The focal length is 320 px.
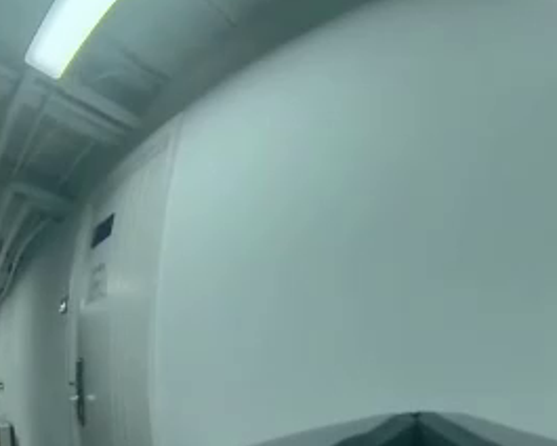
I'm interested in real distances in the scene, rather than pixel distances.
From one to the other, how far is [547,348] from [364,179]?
415mm

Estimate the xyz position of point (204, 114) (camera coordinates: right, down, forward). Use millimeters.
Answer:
(-237, -332, 1033)

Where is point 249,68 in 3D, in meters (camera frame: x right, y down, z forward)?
(-0.107, -0.457, 0.961)

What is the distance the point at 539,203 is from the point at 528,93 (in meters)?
0.205

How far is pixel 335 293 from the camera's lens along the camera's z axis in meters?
0.539

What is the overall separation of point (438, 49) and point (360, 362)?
61.6cm

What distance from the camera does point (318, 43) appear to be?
78.8 centimetres

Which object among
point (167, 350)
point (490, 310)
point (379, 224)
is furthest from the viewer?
point (167, 350)

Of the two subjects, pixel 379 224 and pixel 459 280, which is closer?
pixel 459 280

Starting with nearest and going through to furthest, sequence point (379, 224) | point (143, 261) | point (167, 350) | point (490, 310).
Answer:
point (490, 310) → point (379, 224) → point (167, 350) → point (143, 261)

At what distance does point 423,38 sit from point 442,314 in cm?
56.3

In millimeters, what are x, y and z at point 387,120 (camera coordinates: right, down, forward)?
(194, -199, 569)

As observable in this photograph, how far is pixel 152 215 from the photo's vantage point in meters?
1.067

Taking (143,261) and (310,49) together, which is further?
(143,261)

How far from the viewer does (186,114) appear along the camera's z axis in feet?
3.695

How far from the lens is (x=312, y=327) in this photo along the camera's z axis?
551 mm

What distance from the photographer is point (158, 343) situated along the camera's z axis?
2.845 ft

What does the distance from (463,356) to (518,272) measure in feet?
0.481

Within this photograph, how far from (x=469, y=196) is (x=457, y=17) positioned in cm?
42.2

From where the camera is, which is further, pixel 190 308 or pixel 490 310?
pixel 190 308

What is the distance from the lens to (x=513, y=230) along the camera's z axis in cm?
36.3

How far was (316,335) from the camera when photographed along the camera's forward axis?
541 millimetres

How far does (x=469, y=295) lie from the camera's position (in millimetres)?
382
